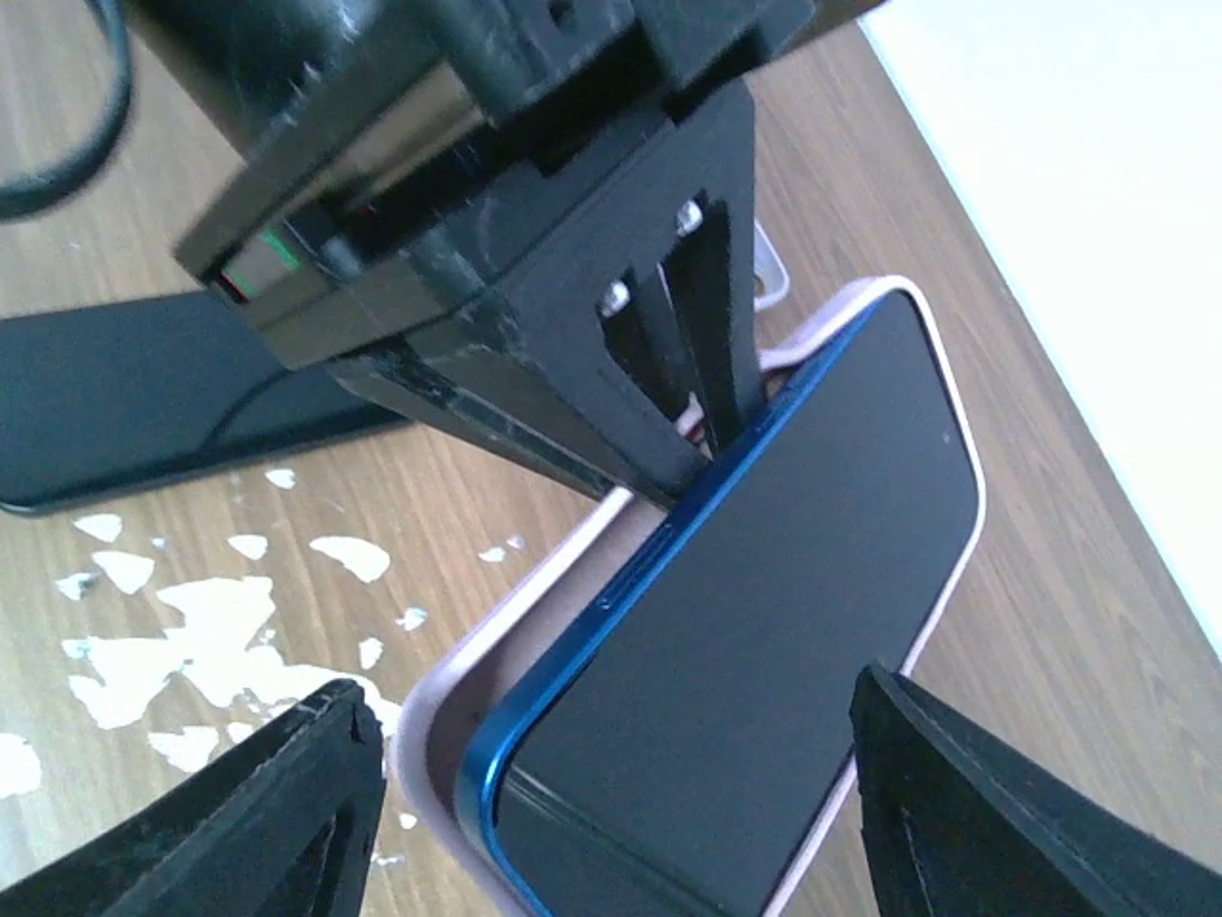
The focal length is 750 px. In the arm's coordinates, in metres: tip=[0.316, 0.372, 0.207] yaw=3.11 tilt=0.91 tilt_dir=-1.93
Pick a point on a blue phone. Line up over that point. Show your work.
Blue phone: at (663, 759)
Going straight down, the gripper lands at: (604, 720)
Offset right in the image ≈ 0.012 m
Offset up in the image ≈ -0.006 m
Image right, in the arm's axes = (cos(yaw), sin(yaw)) = (cos(3.11), sin(3.11)) = (-1.000, 0.032)
Image up, in the arm's axes = (-sin(yaw), cos(yaw)) = (-0.032, -1.000)
Move = offset right · image right + offset up · image up = 0.012 · (-1.000, 0.032) + (-0.006) · (-0.032, -1.000) = (-0.012, 0.006) m
Target = tip + move = (0.316, 0.372) + (-0.012, 0.006) = (0.304, 0.378) m
Length of the move = √((-0.012)² + 0.006²) = 0.013 m
Lined up to begin with (within 0.02 m)? 0.013 < 0.02, so yes
